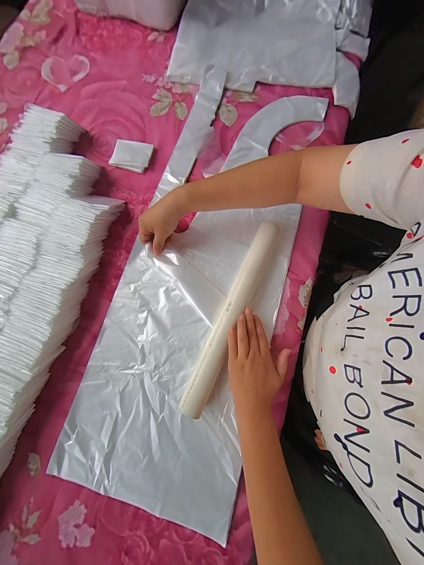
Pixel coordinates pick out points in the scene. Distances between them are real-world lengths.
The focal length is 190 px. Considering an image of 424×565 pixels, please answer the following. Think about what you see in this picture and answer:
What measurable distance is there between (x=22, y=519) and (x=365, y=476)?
50.6 centimetres

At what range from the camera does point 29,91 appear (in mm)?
483

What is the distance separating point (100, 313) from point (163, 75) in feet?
1.907

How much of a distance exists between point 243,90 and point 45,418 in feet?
2.624

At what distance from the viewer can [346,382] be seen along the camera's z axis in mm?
222

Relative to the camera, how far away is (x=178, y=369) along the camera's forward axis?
35.3cm

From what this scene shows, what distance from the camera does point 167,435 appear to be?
33.4cm

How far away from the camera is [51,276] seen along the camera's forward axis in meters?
0.347

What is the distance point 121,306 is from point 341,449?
37.7cm

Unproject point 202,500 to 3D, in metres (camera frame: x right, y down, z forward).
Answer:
(-0.015, 0.345, 0.309)

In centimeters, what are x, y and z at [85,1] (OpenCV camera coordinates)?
(-32.0, -71.5, 49.5)

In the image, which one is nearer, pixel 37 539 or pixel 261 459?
pixel 261 459

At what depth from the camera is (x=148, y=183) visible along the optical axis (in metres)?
0.433

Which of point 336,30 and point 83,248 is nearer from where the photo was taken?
point 83,248

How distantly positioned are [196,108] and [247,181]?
30.8 cm

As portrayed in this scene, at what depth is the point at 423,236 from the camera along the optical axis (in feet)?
0.603

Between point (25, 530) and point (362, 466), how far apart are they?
0.507m

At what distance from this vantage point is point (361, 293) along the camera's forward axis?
23.3 cm

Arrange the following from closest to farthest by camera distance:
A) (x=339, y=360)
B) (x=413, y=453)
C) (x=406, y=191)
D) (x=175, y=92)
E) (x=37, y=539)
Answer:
(x=413, y=453)
(x=406, y=191)
(x=339, y=360)
(x=37, y=539)
(x=175, y=92)

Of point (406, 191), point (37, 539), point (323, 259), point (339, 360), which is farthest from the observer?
point (323, 259)

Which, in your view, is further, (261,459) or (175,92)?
(175,92)

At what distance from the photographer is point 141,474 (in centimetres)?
31.8

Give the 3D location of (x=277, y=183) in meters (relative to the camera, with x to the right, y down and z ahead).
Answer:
(0.098, -0.148, 0.290)
